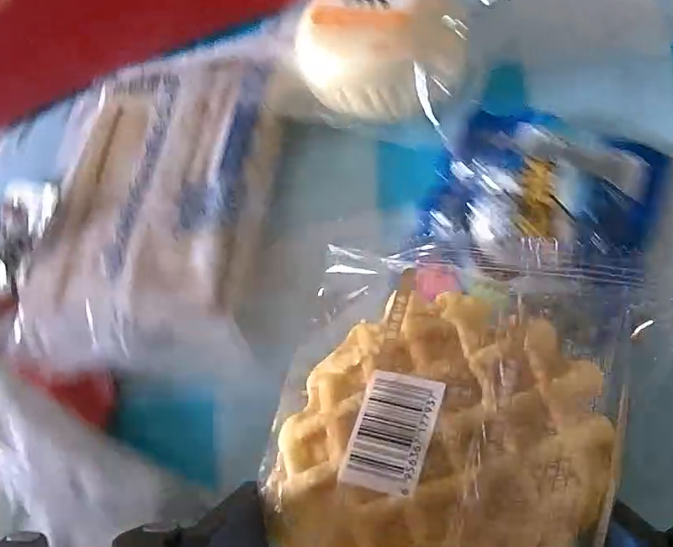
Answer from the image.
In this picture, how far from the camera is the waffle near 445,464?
Around 11.6 centimetres.
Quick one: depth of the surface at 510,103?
Around 21.1 centimetres.
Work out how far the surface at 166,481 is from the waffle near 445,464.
Around 8.7 centimetres.
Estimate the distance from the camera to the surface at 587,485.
Around 11.0 centimetres.
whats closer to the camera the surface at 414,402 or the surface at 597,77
The surface at 414,402.
